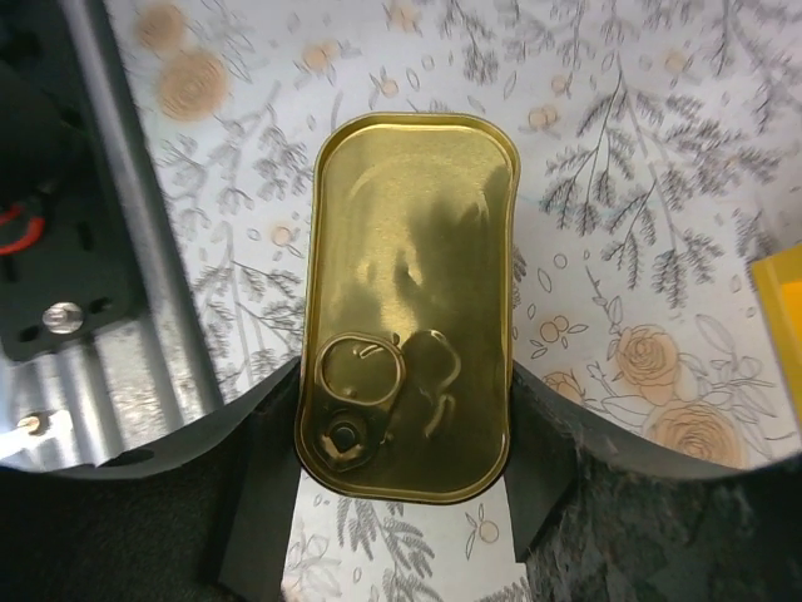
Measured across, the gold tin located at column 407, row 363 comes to 0.052m.
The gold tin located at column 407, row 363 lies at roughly 0.123m from the camera.
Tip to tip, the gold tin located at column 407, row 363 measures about 0.101m.
